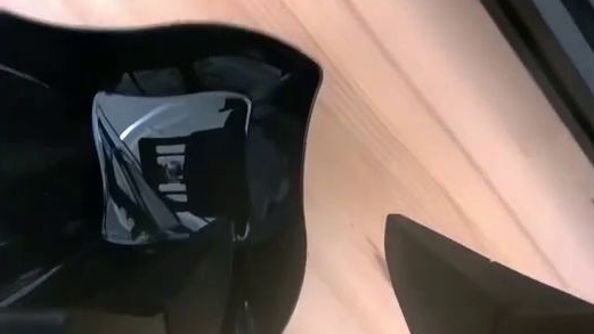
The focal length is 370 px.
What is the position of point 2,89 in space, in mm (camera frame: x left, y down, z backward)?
(80, -21, -95)

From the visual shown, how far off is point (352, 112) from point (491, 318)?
0.082m

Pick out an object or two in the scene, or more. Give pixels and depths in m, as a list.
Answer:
- wavy-edged square plate [132, 165]: 0.127 m

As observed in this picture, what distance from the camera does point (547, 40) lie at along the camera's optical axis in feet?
0.378

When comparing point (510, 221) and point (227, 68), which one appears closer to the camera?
point (227, 68)

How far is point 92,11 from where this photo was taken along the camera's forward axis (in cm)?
11.9

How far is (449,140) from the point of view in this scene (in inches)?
5.28

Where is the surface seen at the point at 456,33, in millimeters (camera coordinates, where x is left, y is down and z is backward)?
(-54, -45, -127)

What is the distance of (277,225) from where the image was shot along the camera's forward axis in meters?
0.131

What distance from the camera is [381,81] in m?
0.129

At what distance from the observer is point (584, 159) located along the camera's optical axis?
0.454 feet

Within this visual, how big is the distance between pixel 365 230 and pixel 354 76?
5.6 cm

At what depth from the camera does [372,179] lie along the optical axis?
13.6cm

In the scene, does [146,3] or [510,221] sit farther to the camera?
[510,221]

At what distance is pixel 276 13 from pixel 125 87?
5.6cm

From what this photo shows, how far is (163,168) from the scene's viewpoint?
0.127 metres
